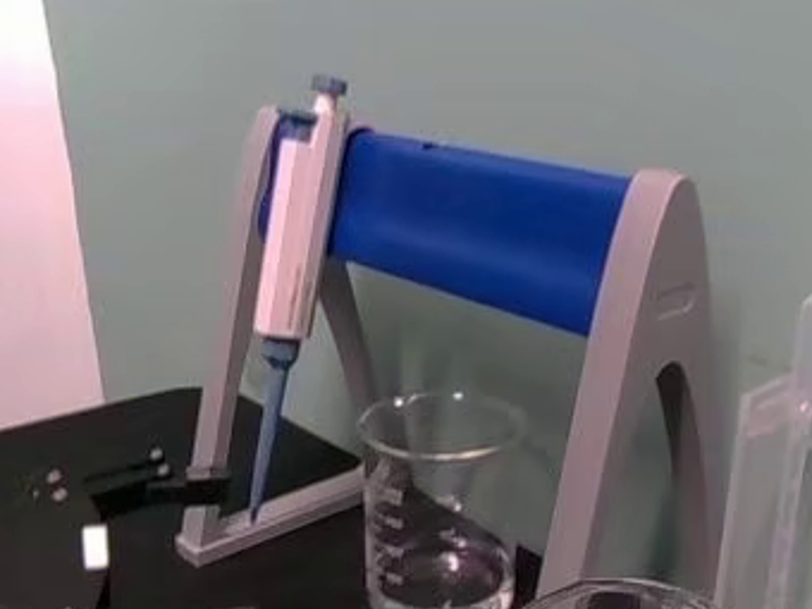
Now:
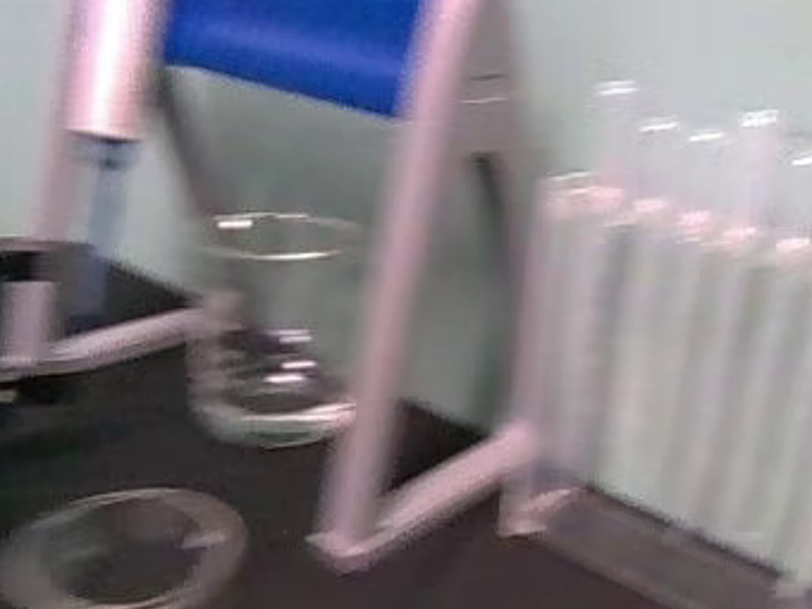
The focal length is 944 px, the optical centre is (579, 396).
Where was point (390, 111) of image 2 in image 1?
[573, 323]
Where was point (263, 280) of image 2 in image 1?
[435, 480]
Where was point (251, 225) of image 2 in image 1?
[416, 405]
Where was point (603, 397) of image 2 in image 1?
[788, 600]
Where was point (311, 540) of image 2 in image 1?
out of view
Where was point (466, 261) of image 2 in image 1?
[636, 445]
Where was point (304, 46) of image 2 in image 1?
[483, 256]
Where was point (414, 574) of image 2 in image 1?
out of view
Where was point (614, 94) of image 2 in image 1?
out of view
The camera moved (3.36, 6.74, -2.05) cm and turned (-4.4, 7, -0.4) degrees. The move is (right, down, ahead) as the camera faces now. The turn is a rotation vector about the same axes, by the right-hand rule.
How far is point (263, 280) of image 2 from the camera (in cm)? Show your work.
Match in image 1: (435, 480)
Lens distortion: small
With the camera's turn undone = (435, 480) rotated by (4.4, -7, 0.4) degrees = (315, 407)
Disparity in y = 407 - 280 = 127 px
Pixels from centre = 407 - 396 = 11 px
Depth = (focal length * move down - pixels from centre * move ahead) / disparity = (944 * 6.74 - 11 * (-2.05)) / 127 = (6362.56 - (-22.55)) / 127 = 6385.11 / 127 = 50.3 cm
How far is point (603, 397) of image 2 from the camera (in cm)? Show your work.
Match in image 1: (788, 600)
Lens distortion: small
With the camera's turn undone = (788, 600) rotated by (4.4, -7, 0.4) degrees = (666, 523)
Disparity in y = 523 - 397 = 126 px
Pixels from centre = 523 - 396 = 127 px
Depth = (focal length * move down - pixels from centre * move ahead) / disparity = (944 * 6.74 - 127 * (-2.05)) / 126 = (6362.56 - (-260.35)) / 126 = 6622.91 / 126 = 52.6 cm
